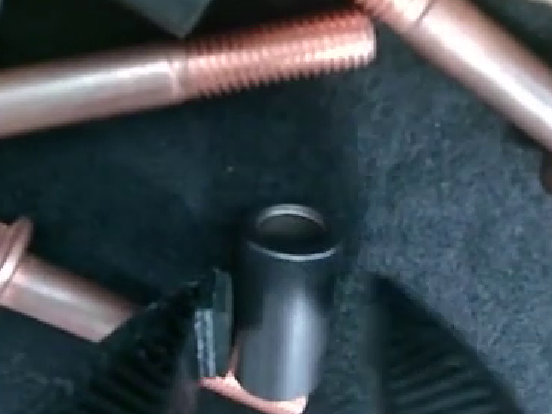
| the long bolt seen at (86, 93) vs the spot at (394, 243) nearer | the long bolt seen at (86, 93) |
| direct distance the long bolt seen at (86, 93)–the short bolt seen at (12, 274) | 3.9 centimeters |
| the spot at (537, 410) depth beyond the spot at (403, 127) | 4.0 centimeters |
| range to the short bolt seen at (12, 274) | 11.8 centimeters |
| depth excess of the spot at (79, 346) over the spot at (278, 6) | 4.0 centimeters |
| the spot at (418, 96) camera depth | 11.4 centimeters |
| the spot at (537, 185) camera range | 12.4 centimeters |
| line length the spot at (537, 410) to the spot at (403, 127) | 8.3 centimeters |
